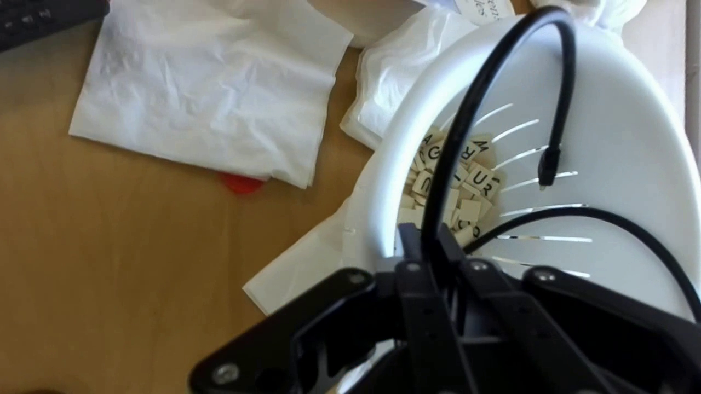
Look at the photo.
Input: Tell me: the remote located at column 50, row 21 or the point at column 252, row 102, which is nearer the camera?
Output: the remote located at column 50, row 21
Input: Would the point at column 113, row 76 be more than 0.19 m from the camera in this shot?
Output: yes
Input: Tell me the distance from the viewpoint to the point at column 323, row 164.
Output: 33.5 cm
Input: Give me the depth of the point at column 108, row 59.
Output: 26.6 cm
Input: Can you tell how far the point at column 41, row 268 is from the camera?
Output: 25.3 cm
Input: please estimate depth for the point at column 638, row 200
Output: 26.2 cm
